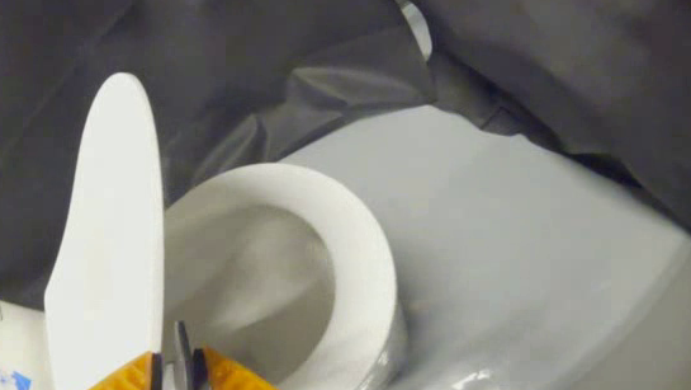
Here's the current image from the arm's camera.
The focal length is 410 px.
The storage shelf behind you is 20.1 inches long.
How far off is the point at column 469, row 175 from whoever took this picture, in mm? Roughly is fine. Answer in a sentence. It's roughly 778 mm from the lens.
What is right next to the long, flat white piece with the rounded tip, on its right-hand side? A round white object with a thick rim.
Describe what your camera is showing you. A round white object with a thick rim sits near the middle, with a long, flat white piece to its left. Dark, creased material fills the top of the view, and a smooth grey surface lies to the right. Orange and black gripper parts show at the bottom edge.
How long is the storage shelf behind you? The storage shelf is 20.1 inches long.
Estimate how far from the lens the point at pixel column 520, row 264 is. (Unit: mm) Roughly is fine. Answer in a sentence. The point at pixel column 520, row 264 sits about 646 mm away.
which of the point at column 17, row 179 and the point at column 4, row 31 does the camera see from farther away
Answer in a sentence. The point at column 17, row 179 is further.
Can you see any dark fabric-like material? Yes, there is some.
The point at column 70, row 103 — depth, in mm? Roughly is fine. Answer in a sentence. I'd estimate 617 mm.
